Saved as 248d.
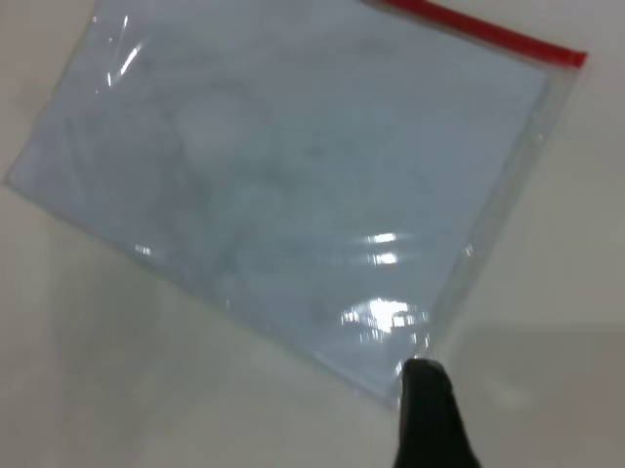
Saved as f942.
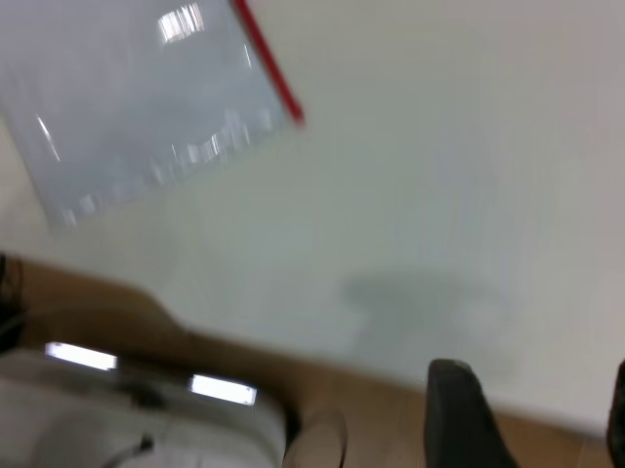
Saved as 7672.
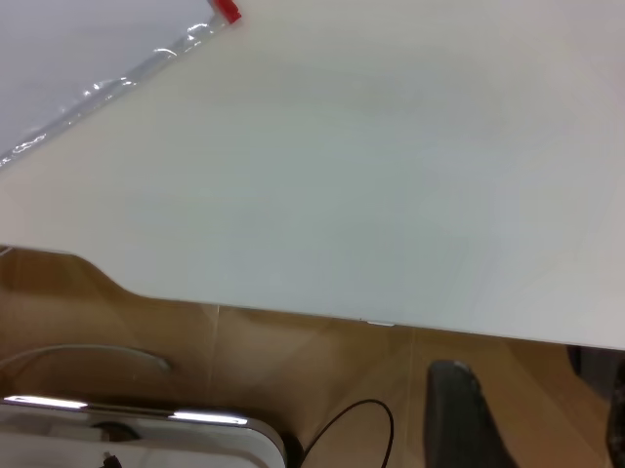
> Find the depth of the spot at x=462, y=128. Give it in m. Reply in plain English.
Roughly 0.440 m.
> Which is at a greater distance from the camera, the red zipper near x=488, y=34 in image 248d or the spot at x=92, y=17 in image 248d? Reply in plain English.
The spot at x=92, y=17 in image 248d is deeper.
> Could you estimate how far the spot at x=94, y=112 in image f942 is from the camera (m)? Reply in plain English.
0.512 m.
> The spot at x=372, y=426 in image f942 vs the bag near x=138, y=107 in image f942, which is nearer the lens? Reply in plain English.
The bag near x=138, y=107 in image f942 is closer to the camera.
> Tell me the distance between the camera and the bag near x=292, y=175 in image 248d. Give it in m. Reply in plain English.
Around 0.353 m.
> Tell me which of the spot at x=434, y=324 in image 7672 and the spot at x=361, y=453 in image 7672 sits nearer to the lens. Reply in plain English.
The spot at x=434, y=324 in image 7672 is closer to the camera.
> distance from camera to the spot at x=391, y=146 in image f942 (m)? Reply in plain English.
The spot at x=391, y=146 in image f942 sits about 0.505 m away.
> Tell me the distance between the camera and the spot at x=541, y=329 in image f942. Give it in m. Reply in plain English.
The camera is 0.495 m from the spot at x=541, y=329 in image f942.
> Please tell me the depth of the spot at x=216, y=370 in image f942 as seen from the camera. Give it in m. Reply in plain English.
Somewhere near 1.251 m.
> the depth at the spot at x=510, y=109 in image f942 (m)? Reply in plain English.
Roughly 0.507 m.
